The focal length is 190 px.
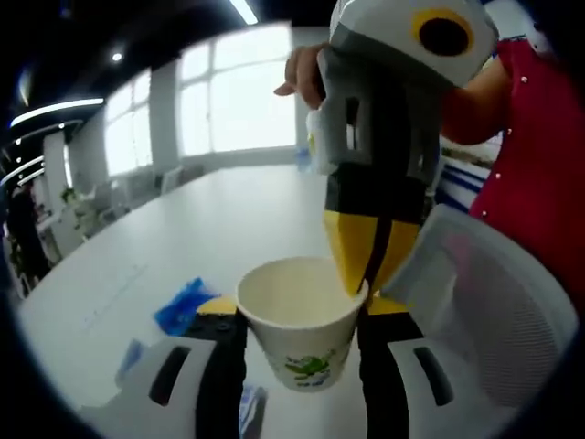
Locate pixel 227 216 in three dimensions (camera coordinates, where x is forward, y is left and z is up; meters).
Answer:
(0.706, 0.278, -0.005)

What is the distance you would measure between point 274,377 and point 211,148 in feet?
9.044

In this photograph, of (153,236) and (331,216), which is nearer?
(331,216)

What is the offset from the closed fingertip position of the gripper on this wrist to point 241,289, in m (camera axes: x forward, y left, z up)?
(-0.026, 0.029, 0.009)

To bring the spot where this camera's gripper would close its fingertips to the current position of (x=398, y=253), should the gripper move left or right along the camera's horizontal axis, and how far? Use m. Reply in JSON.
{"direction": "right", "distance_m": 0.054}

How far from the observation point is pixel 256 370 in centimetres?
19.2

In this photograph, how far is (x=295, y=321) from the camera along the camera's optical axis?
0.108m

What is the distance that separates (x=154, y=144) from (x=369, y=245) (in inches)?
135.68

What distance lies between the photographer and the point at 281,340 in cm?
7.2

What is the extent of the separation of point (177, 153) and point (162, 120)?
66.0 cm

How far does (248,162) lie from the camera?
2.414 metres

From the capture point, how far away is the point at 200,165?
2456 mm

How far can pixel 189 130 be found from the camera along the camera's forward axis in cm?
229.5

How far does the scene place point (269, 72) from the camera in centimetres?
195.4

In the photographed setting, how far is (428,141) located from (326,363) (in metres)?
0.134

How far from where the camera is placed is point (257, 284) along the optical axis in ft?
0.348

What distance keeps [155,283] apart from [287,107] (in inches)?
92.03

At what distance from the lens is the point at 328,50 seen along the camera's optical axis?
7.0cm

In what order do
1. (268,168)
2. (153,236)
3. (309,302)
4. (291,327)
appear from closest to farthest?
(291,327), (309,302), (153,236), (268,168)

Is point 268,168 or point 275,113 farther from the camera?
point 275,113

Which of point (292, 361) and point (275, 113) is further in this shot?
point (275, 113)

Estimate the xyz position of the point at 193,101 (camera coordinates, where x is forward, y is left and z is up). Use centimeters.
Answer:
(212.1, 153.0, 163.2)

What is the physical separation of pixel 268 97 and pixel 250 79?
1.232 feet

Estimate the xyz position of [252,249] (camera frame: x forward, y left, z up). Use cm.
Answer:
(48.8, 12.3, -8.9)

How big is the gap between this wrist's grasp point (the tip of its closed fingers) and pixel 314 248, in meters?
0.362

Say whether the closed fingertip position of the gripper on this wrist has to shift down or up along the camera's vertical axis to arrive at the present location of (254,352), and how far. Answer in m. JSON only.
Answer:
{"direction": "down", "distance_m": 0.146}

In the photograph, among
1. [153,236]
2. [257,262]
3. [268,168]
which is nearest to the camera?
[257,262]
